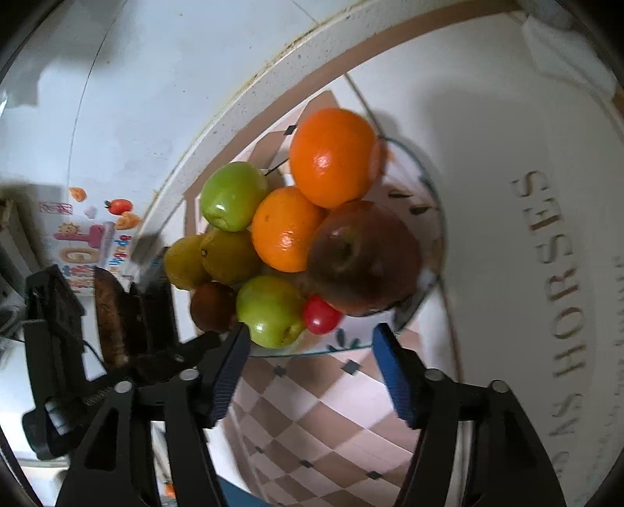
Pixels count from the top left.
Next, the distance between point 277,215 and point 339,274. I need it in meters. 0.068 m
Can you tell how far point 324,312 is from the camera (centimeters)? 15.9 cm
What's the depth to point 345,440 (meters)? 0.183 m
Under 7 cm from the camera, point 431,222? nope
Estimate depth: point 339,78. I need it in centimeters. 20.1 cm
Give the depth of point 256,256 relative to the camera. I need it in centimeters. 21.3 cm
